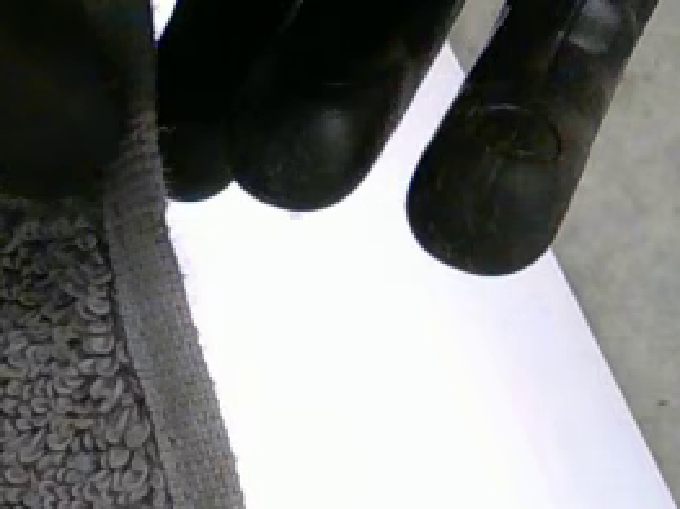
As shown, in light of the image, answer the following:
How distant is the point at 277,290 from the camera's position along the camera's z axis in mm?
434

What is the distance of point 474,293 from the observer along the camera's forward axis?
549 mm

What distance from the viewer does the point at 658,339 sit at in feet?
2.069

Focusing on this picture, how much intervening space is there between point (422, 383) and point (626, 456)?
182mm

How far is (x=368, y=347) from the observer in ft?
1.540

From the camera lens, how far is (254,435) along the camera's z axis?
40.3 cm

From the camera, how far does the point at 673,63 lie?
1.974ft

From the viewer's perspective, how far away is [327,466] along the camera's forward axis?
16.89 inches

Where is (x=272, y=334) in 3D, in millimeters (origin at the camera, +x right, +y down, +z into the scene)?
(-29, 34, 426)

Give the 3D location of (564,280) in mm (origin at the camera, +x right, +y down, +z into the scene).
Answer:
(131, 16, 637)

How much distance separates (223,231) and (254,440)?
86 millimetres

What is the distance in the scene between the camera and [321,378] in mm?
441

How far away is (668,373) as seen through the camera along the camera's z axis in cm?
63.1

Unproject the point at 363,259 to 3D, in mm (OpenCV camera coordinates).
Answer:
(9, 3, 484)
